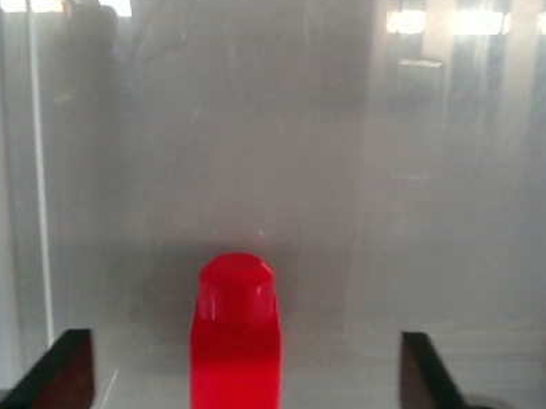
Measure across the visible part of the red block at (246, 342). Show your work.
Real size: about 3.0 cm
Edge pixels: (190, 342), (282, 342)
Size in the image = 282 - 190 = 92 px
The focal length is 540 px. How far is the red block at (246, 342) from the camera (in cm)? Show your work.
Distance = focal length * real size / size in the image = 540 * 3.0 / 92 = 17.6 cm
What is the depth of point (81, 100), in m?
0.19
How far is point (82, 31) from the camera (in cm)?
18.7
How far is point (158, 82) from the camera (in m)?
0.19
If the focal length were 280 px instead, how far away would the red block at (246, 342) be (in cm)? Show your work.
Distance = focal length * real size / size in the image = 280 * 3.0 / 92 = 9.1 cm
